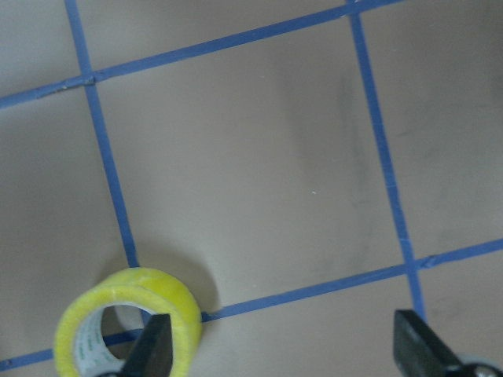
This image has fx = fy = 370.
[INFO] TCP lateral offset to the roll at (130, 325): Left by 0.13 meters
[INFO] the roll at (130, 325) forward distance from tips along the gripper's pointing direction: 0.17 meters
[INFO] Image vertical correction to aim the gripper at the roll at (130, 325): Down
